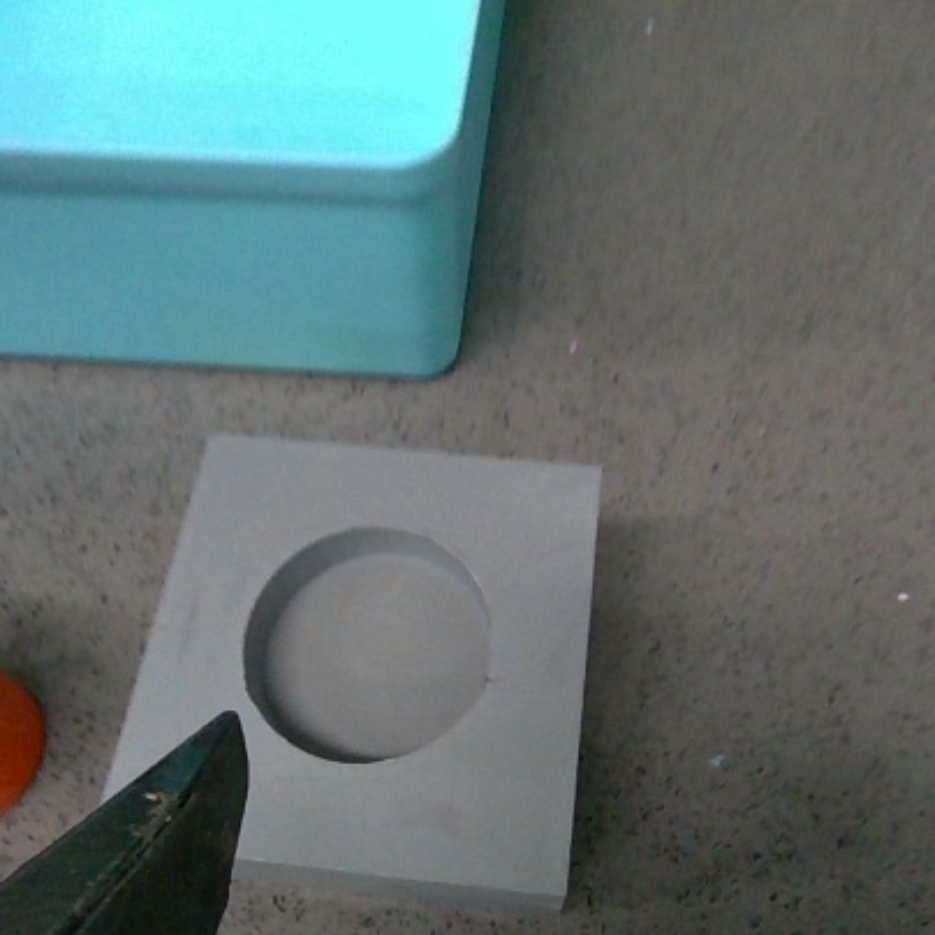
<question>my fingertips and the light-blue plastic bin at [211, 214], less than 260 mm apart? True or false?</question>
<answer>True</answer>
